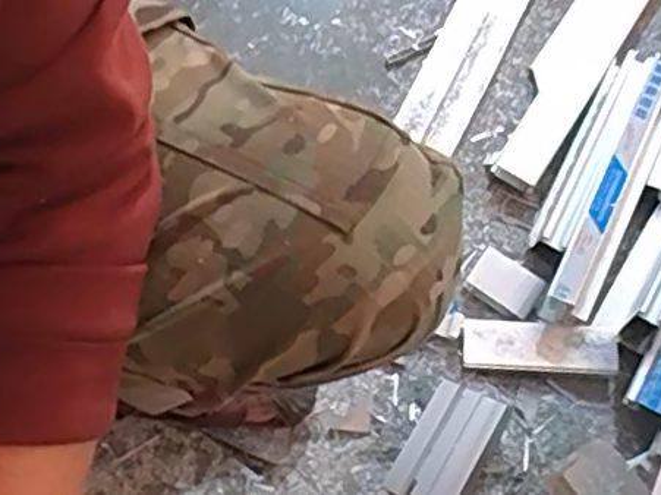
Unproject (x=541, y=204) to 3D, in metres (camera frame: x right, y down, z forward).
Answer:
(0.208, -0.043, 0.832)

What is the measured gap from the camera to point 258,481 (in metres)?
0.73

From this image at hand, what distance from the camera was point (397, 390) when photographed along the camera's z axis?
760 mm

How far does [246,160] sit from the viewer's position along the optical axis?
1.215 ft

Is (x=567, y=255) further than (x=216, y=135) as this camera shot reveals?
Yes

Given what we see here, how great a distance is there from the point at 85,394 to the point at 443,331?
476mm

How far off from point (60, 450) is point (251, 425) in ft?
1.37

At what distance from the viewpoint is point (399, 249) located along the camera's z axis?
0.36 m

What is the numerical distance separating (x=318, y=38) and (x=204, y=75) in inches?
19.30

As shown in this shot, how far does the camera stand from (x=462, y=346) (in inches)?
30.24

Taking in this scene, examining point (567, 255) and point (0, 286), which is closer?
point (0, 286)

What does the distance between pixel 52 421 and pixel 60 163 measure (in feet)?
0.33

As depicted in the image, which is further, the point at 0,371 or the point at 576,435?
the point at 576,435

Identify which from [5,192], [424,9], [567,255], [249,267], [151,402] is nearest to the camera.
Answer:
[5,192]

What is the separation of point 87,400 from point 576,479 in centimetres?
45.7

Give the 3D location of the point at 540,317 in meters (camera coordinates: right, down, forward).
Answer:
(0.197, 0.065, 0.792)

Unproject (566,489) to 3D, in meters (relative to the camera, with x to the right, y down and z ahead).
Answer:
(0.192, 0.197, 0.686)

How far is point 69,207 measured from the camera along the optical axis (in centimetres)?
33.2

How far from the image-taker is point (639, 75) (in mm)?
840

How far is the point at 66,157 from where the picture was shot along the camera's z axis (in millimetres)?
312

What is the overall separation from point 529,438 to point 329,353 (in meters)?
0.43

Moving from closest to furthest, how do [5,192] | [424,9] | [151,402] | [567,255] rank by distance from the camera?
1. [5,192]
2. [151,402]
3. [567,255]
4. [424,9]

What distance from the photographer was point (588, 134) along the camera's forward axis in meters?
0.84
